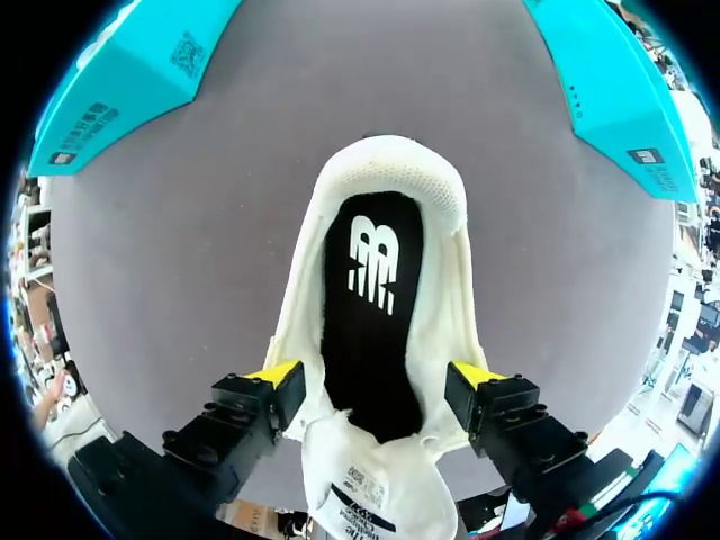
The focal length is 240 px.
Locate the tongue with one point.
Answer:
(378,495)

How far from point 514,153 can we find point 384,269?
0.541 feet

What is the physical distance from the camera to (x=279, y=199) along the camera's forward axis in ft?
0.533

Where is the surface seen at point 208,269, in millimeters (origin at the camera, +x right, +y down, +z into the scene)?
(-144, -6, 167)

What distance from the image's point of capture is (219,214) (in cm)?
15.9

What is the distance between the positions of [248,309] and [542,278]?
27.9 cm

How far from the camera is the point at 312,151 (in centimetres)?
15.7

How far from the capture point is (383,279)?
5.78 inches

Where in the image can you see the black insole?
(367,294)

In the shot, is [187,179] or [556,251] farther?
[556,251]

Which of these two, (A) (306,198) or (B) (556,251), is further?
(B) (556,251)

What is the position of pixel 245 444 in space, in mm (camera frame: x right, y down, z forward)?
(-39, 51, 50)

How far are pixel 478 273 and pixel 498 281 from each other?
2.4 centimetres

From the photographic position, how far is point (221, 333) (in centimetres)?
18.0

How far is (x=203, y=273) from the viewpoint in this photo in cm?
16.7

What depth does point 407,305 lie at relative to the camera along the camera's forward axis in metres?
0.148

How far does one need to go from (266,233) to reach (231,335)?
100mm

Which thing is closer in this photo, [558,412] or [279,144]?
[279,144]

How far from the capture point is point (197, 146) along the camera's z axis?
14.2 cm
